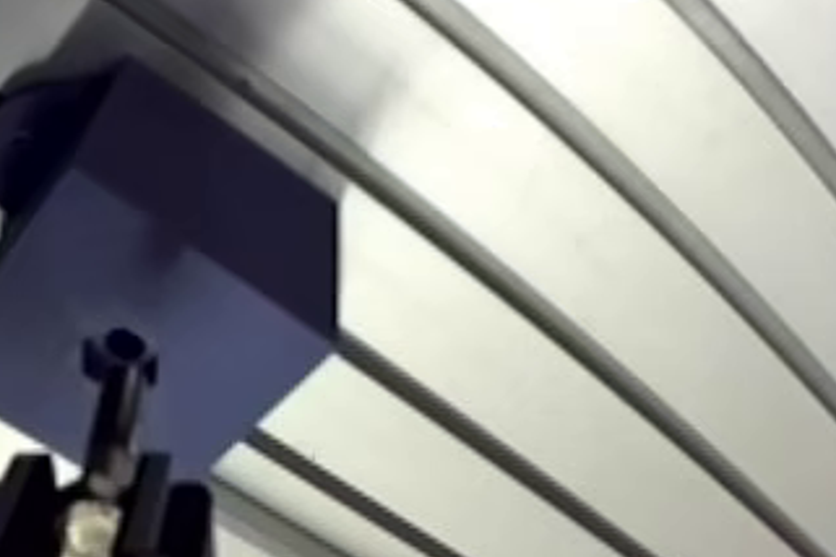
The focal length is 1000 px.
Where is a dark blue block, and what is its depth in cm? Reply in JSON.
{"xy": [170, 232], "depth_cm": 21.4}
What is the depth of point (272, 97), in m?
0.272
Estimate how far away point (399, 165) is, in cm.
27.5
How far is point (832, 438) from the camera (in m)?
0.328
